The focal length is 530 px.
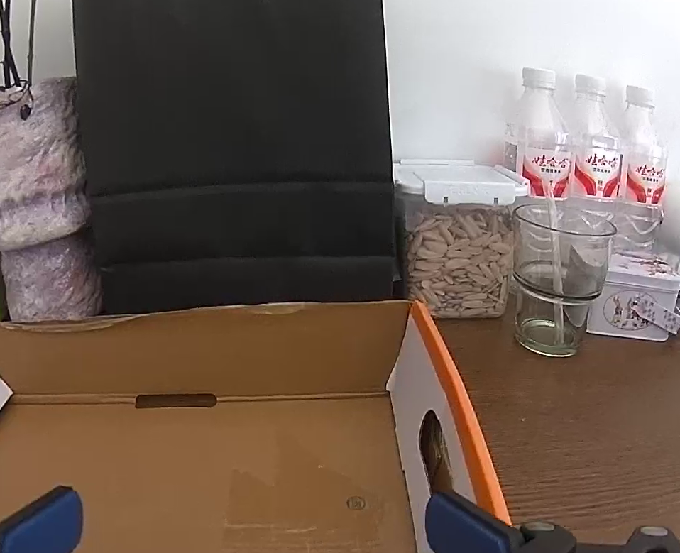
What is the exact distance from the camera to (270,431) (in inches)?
12.14

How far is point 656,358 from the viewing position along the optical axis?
0.395m

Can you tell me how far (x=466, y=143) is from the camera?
504 millimetres

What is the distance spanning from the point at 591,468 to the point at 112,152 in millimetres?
411

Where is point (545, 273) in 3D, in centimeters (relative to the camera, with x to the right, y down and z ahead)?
(16.0, -0.7, 39.0)

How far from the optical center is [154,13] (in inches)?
14.25

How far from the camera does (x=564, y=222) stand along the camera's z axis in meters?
0.422

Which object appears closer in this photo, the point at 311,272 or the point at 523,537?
the point at 523,537

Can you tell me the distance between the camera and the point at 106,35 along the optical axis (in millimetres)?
362

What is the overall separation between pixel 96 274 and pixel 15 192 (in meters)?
0.123

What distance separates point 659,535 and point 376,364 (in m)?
0.261

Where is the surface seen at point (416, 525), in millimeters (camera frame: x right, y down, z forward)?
(40, 119, 236)

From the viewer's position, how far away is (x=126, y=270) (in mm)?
422

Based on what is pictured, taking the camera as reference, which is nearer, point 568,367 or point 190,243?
point 568,367

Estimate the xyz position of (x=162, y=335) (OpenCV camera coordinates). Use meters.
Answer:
(-0.111, 0.036, 0.319)

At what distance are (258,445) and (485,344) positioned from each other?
20.9cm

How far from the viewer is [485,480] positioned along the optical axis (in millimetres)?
176

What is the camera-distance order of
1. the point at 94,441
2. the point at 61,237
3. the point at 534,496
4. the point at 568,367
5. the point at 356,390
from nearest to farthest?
the point at 534,496 < the point at 94,441 < the point at 356,390 < the point at 568,367 < the point at 61,237

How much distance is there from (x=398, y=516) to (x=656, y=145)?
17.81 inches

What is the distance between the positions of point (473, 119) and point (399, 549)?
0.404 metres

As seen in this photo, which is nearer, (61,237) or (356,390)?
(356,390)

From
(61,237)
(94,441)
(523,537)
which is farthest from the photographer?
(61,237)

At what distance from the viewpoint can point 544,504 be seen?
0.827ft
